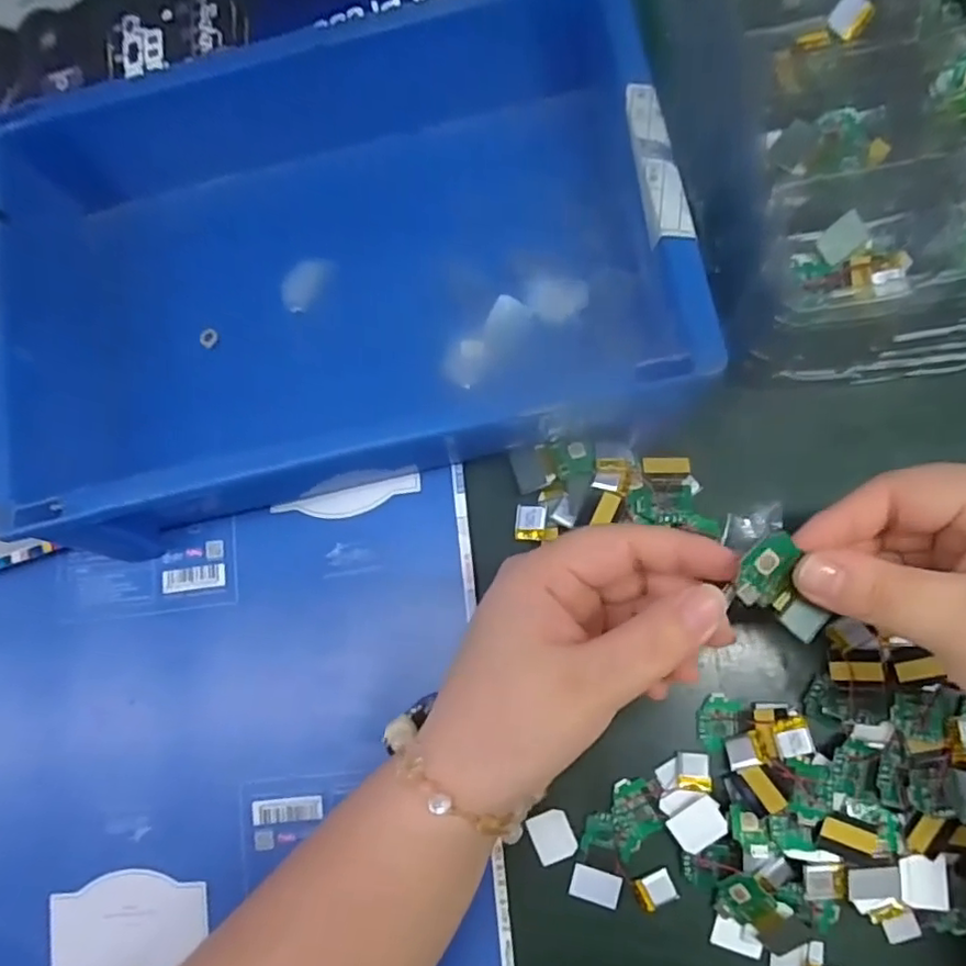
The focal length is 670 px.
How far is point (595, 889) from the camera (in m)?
0.294
